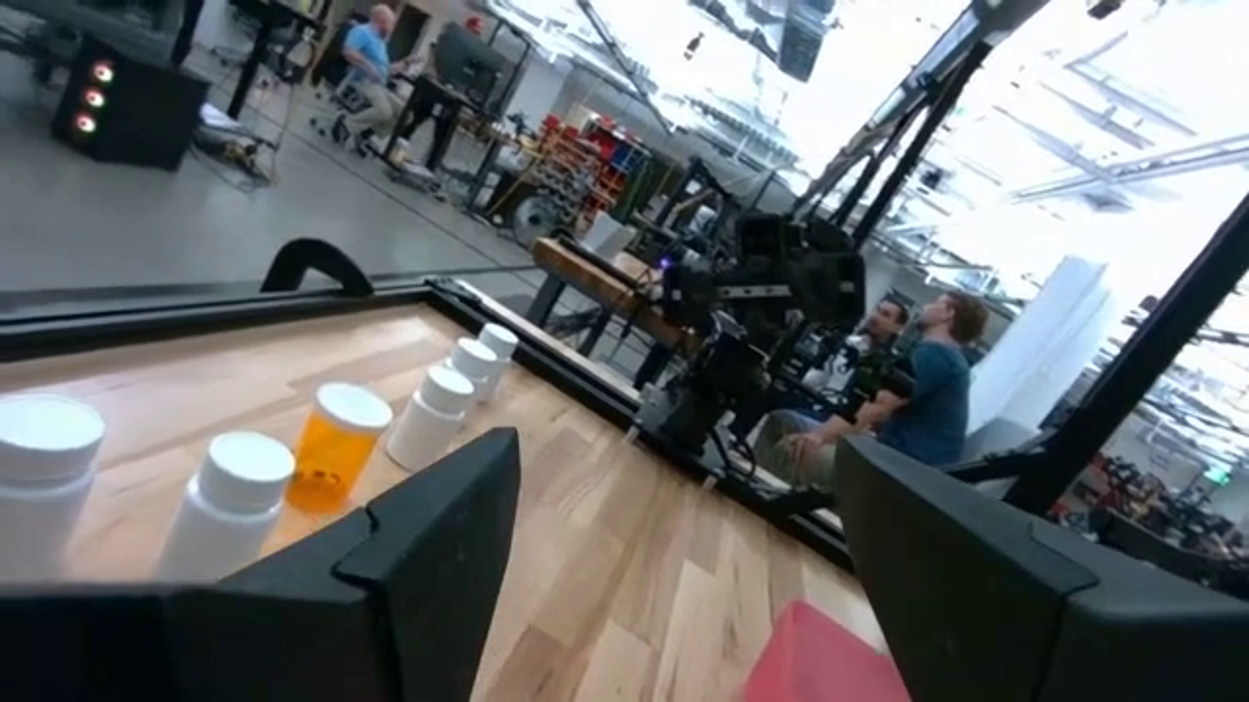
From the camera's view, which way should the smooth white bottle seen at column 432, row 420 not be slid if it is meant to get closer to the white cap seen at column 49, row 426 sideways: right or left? right
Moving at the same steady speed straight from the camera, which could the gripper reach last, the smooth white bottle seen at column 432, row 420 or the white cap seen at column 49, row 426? the smooth white bottle
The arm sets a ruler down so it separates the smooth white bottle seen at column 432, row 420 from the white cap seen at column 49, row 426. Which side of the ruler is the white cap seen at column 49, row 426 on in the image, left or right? left
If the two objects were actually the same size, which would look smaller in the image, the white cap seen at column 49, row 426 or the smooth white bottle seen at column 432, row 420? the smooth white bottle
